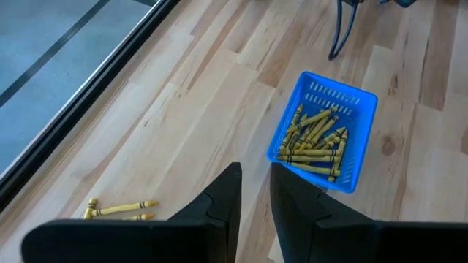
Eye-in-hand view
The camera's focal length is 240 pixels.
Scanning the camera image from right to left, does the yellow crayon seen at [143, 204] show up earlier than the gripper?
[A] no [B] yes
[A]
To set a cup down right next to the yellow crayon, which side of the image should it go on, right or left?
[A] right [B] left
[B]
